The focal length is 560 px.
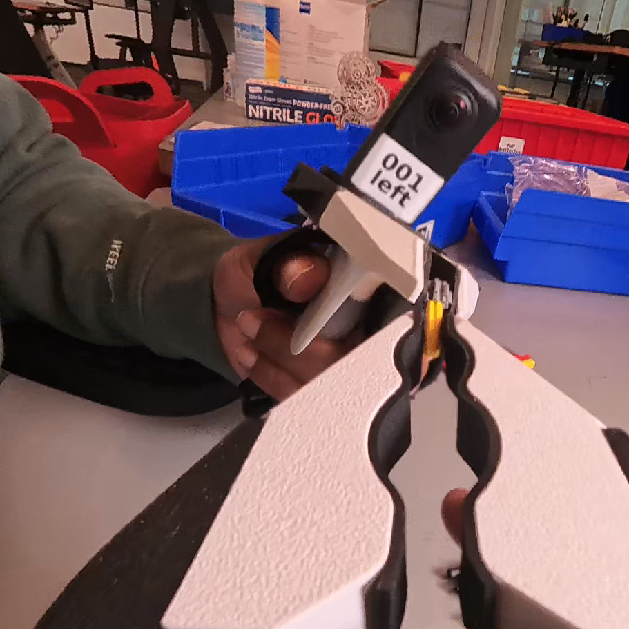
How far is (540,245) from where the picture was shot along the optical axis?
545 mm

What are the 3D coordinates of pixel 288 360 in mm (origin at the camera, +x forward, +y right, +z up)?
(245, -9, -21)

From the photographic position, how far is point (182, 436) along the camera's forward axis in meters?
0.328

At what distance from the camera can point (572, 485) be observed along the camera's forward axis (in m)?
0.074

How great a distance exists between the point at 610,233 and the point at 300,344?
457 mm

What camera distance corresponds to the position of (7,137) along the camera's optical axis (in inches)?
14.28

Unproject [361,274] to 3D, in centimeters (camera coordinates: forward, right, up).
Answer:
(18.8, 1.7, 1.2)

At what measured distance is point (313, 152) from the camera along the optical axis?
28.73 inches

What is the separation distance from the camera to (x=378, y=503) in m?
0.077

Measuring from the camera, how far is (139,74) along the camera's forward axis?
1286mm

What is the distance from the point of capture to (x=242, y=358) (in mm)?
260

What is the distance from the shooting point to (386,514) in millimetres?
75

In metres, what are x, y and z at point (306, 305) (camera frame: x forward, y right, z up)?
(0.217, -0.001, 0.002)
